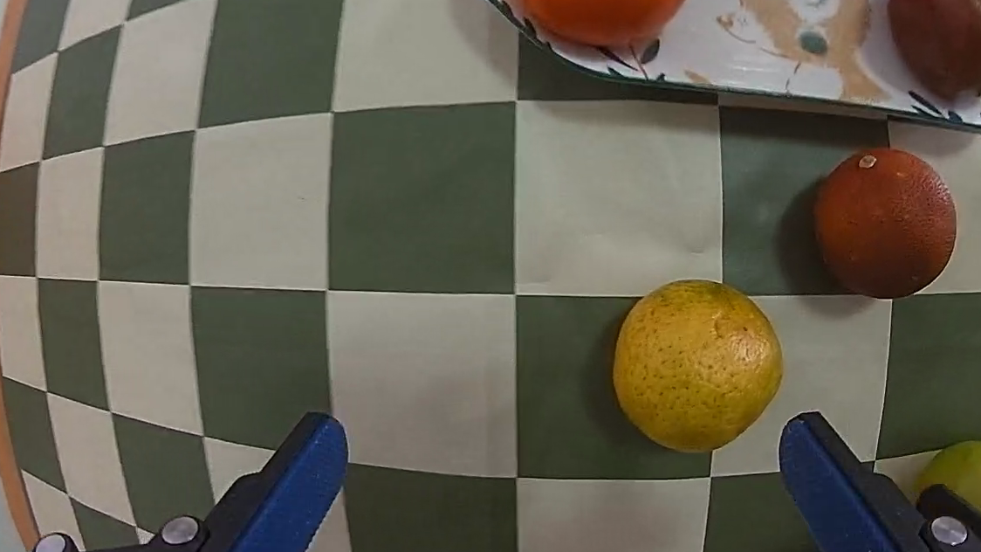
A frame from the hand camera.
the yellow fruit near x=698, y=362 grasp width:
5.2 cm
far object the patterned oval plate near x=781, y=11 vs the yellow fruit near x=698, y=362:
the patterned oval plate
